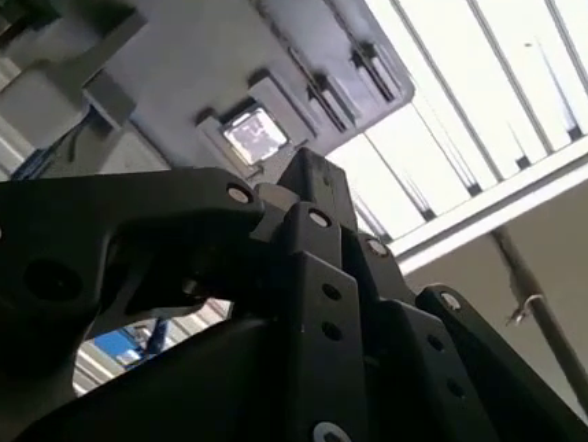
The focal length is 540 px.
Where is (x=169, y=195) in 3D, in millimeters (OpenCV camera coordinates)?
(-23, -5, 100)

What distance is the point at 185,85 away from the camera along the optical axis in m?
0.356

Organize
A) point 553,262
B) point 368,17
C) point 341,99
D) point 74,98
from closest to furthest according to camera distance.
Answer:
1. point 74,98
2. point 368,17
3. point 341,99
4. point 553,262

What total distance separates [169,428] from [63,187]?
0.145 ft

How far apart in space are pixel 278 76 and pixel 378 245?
0.810ft

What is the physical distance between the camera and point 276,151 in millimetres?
372

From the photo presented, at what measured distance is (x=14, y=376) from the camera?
0.225 ft

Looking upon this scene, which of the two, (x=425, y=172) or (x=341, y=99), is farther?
(x=425, y=172)

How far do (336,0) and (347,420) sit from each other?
0.993ft

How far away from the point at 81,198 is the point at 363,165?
0.325 m

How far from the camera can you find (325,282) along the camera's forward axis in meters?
0.094

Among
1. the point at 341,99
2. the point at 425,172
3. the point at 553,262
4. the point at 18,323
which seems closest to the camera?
the point at 18,323

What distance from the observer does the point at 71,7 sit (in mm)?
329

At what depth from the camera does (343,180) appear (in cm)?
15.3

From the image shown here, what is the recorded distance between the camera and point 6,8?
27.7 centimetres

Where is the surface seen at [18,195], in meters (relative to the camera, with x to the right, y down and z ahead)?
(-0.042, -0.004, 0.081)

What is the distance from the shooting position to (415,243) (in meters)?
0.439

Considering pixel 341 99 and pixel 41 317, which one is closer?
pixel 41 317

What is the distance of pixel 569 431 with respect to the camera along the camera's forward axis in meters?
0.090

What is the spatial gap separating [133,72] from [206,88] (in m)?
0.048

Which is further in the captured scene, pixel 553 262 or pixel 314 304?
pixel 553 262

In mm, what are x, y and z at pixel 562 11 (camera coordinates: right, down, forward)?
(171, -133, 337)

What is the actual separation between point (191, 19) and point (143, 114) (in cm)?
7.5
